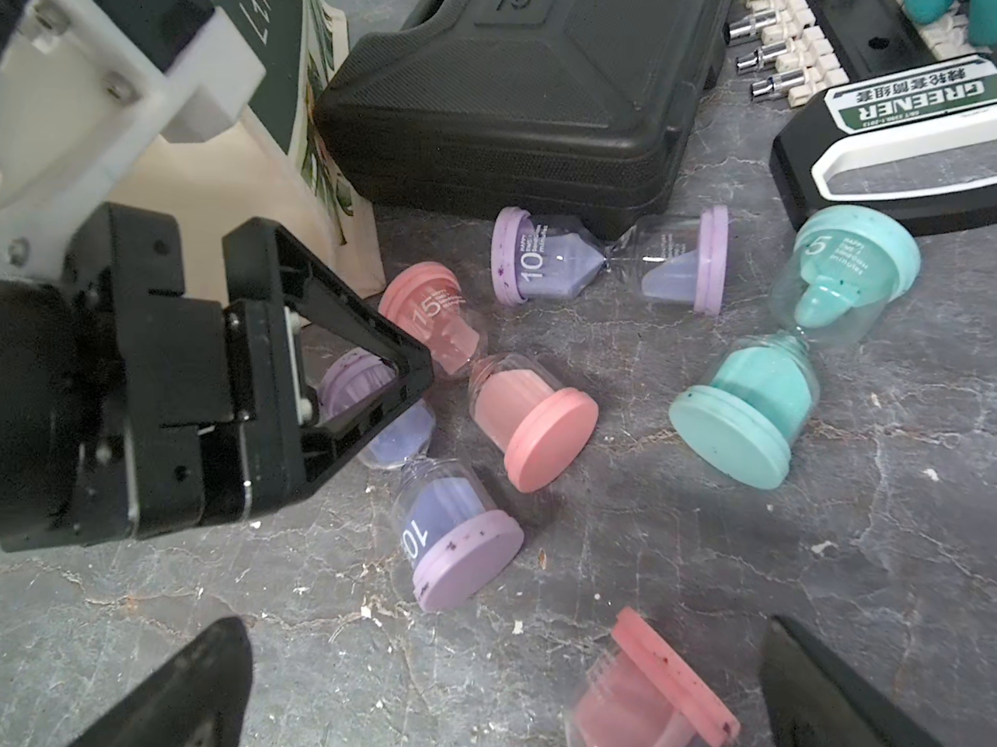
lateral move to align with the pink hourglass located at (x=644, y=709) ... 38 mm right
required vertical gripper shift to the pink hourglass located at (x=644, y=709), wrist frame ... 61 mm down
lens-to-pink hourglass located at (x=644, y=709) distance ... 149 mm
